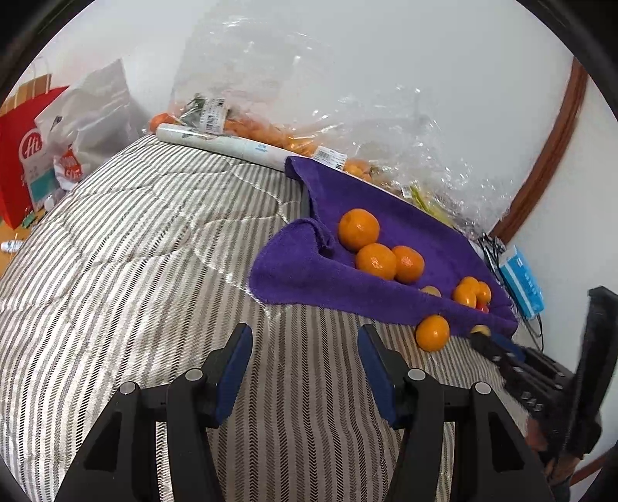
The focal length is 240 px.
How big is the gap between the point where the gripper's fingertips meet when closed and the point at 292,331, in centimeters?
3.2

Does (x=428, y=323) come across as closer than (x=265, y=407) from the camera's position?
No

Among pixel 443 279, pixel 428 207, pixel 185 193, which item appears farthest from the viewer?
pixel 428 207

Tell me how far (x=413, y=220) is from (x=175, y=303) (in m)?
0.35

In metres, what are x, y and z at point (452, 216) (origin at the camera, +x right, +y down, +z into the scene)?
(0.283, -0.100, 0.385)

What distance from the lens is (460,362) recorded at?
0.20 m

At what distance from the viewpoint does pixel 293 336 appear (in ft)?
0.52

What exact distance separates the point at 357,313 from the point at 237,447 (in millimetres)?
138

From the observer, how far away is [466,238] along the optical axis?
374mm

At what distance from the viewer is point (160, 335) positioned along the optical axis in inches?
4.70

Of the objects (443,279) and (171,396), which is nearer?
(171,396)

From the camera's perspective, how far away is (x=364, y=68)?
317mm

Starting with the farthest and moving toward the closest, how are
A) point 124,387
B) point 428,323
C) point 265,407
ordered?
point 428,323 → point 265,407 → point 124,387

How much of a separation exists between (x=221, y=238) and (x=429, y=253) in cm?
29.1

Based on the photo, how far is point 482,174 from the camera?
18.30 inches

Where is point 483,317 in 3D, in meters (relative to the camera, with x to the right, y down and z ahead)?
(0.204, 0.057, 0.211)

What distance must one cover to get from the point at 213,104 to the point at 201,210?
0.18 m

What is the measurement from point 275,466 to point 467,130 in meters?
0.68

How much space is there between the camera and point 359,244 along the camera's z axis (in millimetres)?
227

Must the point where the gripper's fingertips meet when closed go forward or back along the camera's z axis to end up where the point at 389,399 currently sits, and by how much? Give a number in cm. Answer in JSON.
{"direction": "back", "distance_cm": 6.1}

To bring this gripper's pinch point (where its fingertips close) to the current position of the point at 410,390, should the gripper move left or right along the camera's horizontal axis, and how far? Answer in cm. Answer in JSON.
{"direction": "right", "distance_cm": 3.7}

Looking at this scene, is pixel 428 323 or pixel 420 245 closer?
pixel 428 323

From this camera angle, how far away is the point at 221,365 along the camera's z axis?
8.2 centimetres

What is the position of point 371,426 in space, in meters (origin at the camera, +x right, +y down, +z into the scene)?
(0.043, 0.103, 0.125)

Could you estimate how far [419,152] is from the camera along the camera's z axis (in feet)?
1.30

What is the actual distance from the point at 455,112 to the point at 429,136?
0.357 feet

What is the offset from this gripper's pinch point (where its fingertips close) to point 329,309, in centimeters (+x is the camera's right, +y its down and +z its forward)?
(1.9, -0.2, 5.6)
